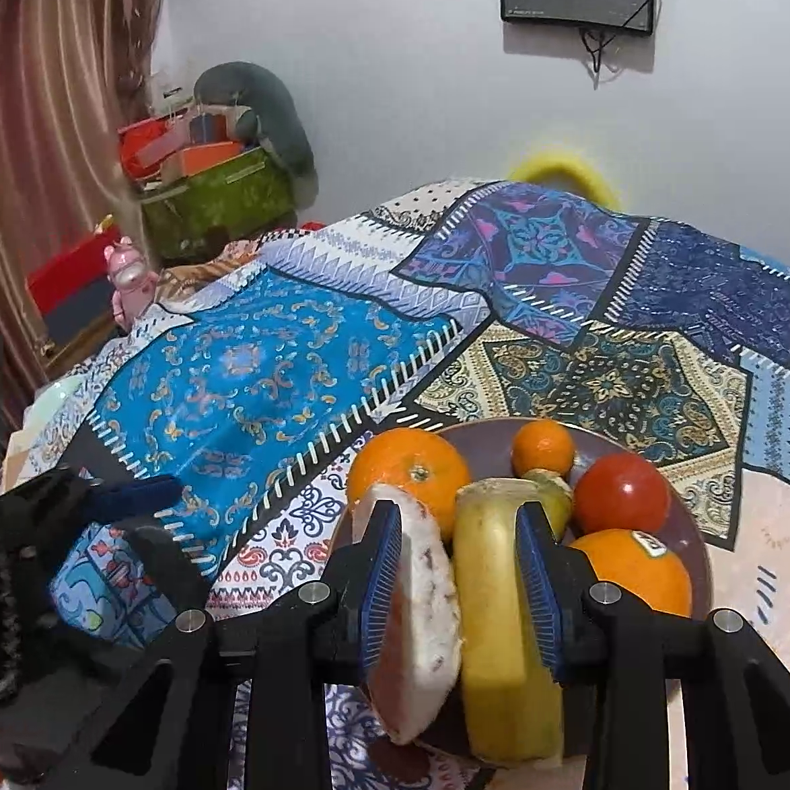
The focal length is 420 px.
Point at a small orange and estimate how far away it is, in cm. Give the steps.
Location: (542, 443)
Opposite edges: (512, 448), (574, 447)
Apparent span = sqrt((574 - 512)^2 + (448 - 447)^2) = 62 px
Actual span ≈ 3.3 cm
Distance from the camera = focal length * actual span / apparent span = 420 * 3.3 / 62 = 22.4 cm
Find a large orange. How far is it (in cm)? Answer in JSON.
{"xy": [632, 558], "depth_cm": 14.4}
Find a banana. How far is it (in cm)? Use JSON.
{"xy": [513, 704], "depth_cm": 11.2}
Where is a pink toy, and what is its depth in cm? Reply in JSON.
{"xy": [131, 273], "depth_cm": 63.1}
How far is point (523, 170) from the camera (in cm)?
106.6
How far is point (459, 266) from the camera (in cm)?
37.0
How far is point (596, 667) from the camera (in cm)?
6.2
